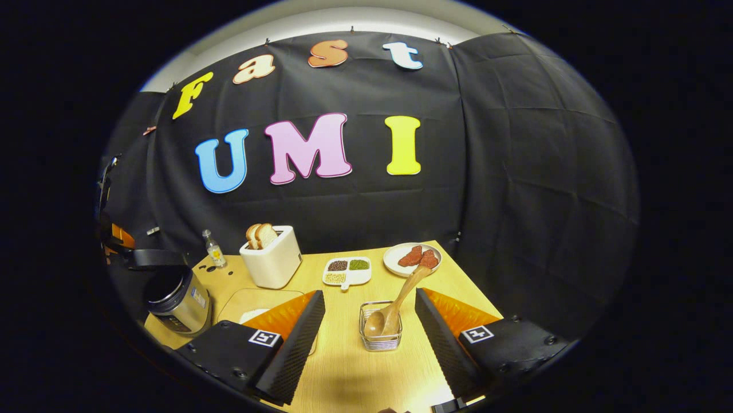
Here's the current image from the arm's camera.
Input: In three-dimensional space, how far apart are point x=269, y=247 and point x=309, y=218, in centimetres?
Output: 32.3 centimetres.
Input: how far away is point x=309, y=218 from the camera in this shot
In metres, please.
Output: 0.787 metres.
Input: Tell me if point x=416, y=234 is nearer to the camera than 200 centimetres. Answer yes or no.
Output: Yes.
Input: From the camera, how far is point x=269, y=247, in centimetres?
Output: 47.7 centimetres.
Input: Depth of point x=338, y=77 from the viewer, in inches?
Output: 25.1 inches.
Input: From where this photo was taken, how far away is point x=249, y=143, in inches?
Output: 24.8 inches.
